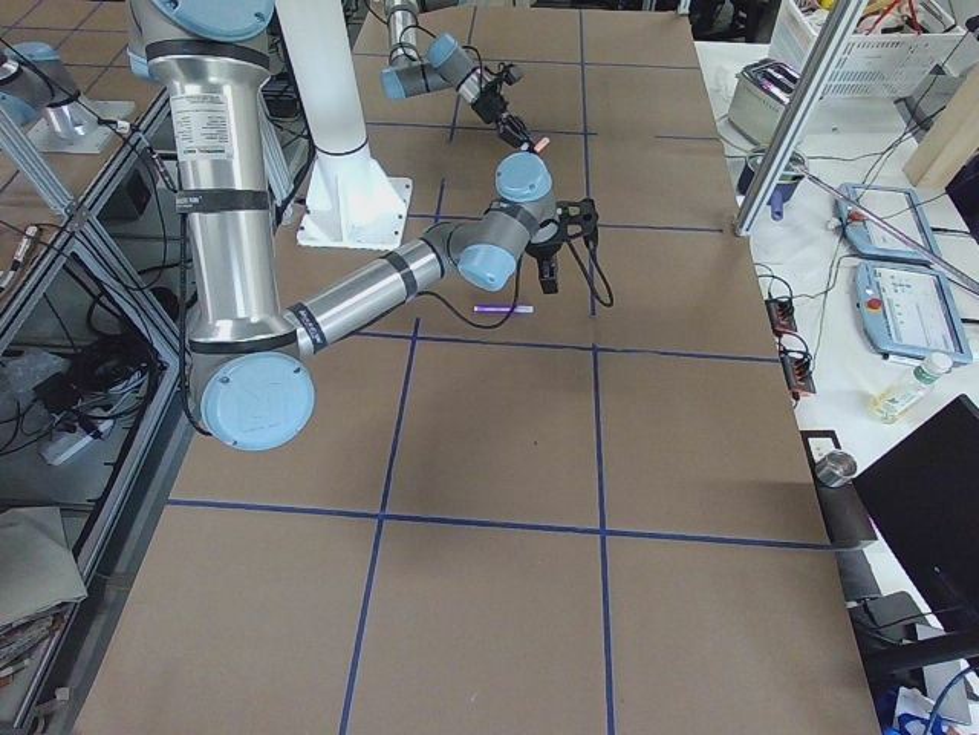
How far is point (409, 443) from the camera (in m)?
1.11
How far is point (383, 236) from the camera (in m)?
1.41
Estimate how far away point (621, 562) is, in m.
0.98
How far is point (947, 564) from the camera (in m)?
0.84
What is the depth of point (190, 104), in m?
0.56
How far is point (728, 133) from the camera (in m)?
1.87
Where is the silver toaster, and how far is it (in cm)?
(764, 89), 175.1 cm
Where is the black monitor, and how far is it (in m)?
(921, 498), 0.858 m
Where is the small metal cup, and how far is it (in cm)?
(835, 469), 108.6 cm
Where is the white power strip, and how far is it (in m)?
(54, 452), 1.868 m
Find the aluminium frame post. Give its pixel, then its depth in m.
(837, 35), 1.028 m
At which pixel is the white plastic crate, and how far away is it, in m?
(891, 43), 1.830 m
